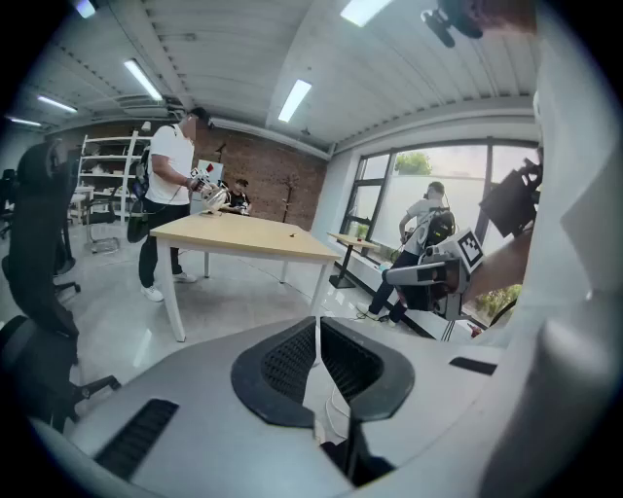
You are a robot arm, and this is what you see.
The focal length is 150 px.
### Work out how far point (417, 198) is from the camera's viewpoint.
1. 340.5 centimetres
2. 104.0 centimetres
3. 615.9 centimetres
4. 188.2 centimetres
4. 188.2 centimetres

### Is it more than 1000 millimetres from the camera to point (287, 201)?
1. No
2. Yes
2. Yes

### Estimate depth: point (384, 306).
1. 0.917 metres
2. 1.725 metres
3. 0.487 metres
2. 1.725 metres

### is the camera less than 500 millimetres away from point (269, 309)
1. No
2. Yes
1. No

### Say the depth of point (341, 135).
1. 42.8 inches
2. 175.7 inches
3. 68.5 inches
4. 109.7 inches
4. 109.7 inches

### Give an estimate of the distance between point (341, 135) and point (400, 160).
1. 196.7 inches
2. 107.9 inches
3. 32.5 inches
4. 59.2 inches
4. 59.2 inches

